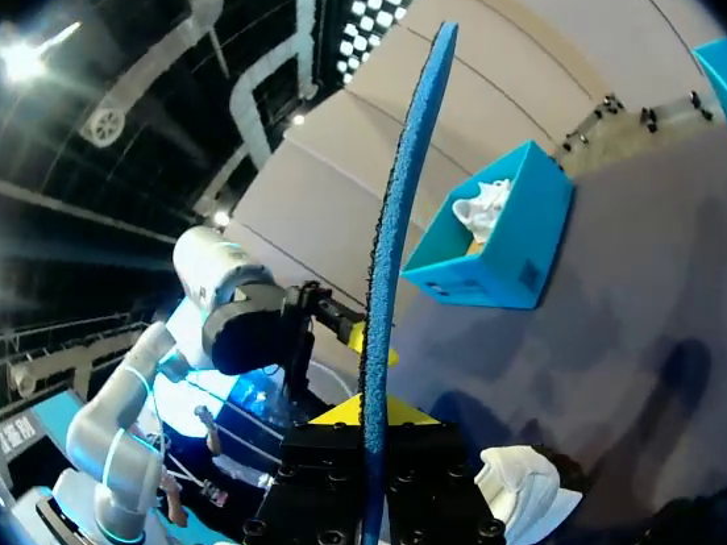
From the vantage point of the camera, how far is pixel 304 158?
181.3cm

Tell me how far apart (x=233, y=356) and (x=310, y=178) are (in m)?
1.792

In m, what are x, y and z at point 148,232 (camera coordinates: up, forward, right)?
(0.854, 4.087, -4.111)

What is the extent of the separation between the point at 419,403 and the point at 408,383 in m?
0.095

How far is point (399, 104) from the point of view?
200.0 cm

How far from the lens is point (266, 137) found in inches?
208.51

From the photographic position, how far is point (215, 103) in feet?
11.717

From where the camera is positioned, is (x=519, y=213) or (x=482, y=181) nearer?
(x=519, y=213)

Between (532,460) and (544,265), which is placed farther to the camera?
(544,265)

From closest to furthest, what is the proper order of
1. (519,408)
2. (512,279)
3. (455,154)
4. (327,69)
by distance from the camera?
1. (519,408)
2. (512,279)
3. (455,154)
4. (327,69)

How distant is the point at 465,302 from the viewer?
58.8 centimetres

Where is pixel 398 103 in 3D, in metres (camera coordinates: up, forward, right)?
(1.422, 1.997, 0.272)

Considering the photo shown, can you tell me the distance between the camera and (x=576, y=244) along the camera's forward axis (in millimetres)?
370

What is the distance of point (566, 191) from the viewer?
17.00 inches

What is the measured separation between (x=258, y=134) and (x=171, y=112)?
7.651ft

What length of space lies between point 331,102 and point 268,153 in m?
4.153

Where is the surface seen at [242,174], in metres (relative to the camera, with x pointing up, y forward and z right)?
(2.175, 5.405, -2.634)

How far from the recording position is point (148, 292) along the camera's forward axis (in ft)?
15.420

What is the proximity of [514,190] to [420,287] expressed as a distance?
0.370m

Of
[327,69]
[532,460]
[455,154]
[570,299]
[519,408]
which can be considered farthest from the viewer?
[327,69]

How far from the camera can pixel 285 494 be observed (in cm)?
5.7

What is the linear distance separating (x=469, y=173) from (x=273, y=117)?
4.784 meters

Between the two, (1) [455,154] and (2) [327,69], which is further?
(2) [327,69]
